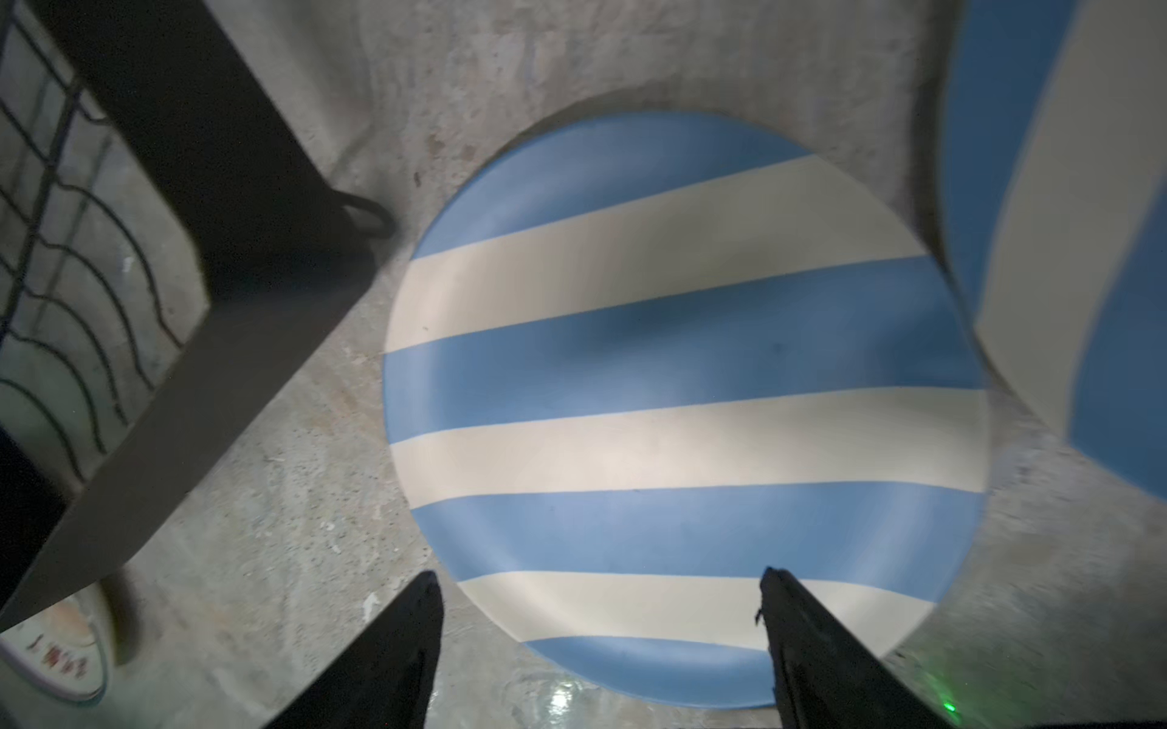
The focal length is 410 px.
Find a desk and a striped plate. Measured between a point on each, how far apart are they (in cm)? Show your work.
Desk: pixel (283, 537), depth: about 22.6 cm
Striped plate: pixel (688, 379), depth: about 14.2 cm
Difference in the image plane: about 22.1 cm
Depth difference = 22.6 - 14.2 = 8.4 cm
Straight-line distance = sqrt(difference in the image plane^2 + depth difference^2) = sqrt(22.1^2 + 8.4^2) = 23.6 cm
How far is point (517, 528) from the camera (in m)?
0.179
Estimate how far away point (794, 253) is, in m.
0.124
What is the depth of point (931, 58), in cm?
10.5
